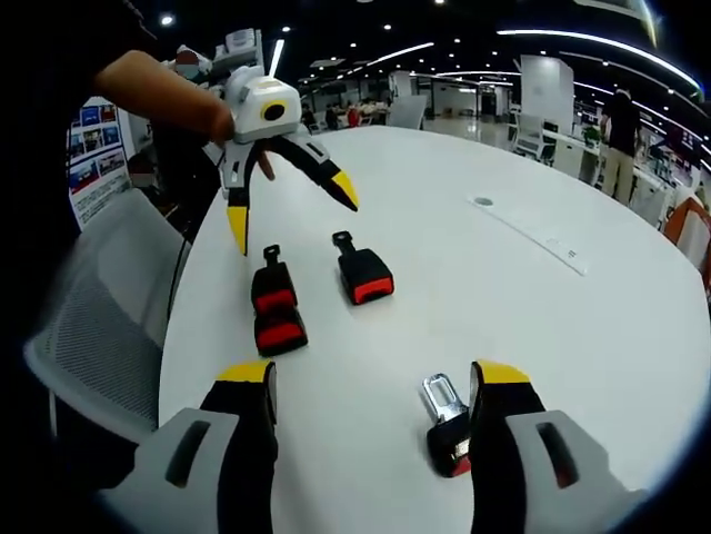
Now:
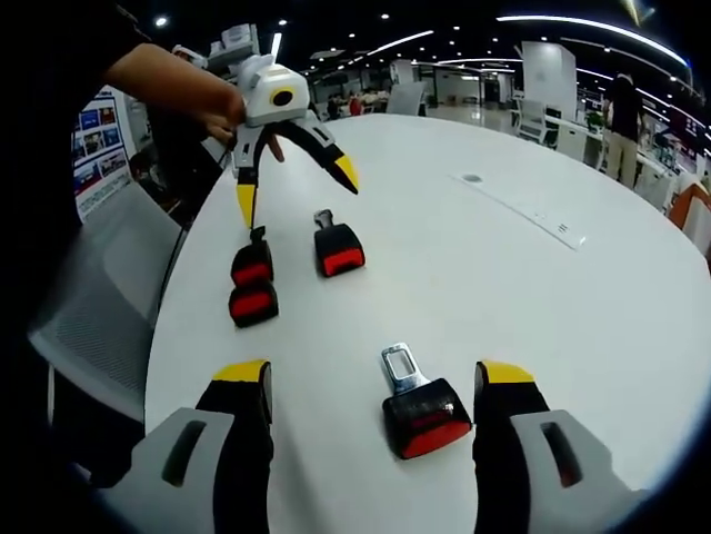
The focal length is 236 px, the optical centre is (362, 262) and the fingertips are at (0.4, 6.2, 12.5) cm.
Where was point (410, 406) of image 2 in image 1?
[457, 434]
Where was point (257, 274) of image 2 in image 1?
[280, 301]
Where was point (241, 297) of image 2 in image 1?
[267, 327]
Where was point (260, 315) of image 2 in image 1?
[288, 345]
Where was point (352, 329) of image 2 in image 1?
[388, 360]
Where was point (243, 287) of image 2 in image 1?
[266, 315]
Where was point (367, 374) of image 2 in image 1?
[407, 404]
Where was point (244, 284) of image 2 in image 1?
[267, 311]
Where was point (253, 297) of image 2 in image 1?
[281, 327]
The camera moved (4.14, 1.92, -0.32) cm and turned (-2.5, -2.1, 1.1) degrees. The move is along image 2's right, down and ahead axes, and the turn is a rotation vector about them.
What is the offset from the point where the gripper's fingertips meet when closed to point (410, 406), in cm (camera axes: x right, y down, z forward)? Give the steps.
In image 1: (457, 434)
Lens distortion: too large to triangulate
Depth by eye ≈ 12.4 cm
Right of the camera ≈ 3.0 cm
Down from the camera ≈ 8.9 cm
From the fingertips = (right, down, depth) − fingertips = (3.0, 8.9, 12.4) − (0.4, 6.2, 12.5) = (2.6, 2.7, -0.1) cm
Would closing now pinch that exact spot? no
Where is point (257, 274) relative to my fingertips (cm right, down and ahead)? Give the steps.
In image 1: (280, 301)
Lens distortion: too large to triangulate
Depth by eye ≈ 25.1 cm
Right of the camera ≈ -12.1 cm
Down from the camera ≈ 1.4 cm
From the fingertips = (right, down, depth) − fingertips = (-12.1, 1.4, 25.1) − (0.4, 6.2, 12.5) = (-12.5, -4.8, 12.6) cm
Would closing now pinch that exact spot? no
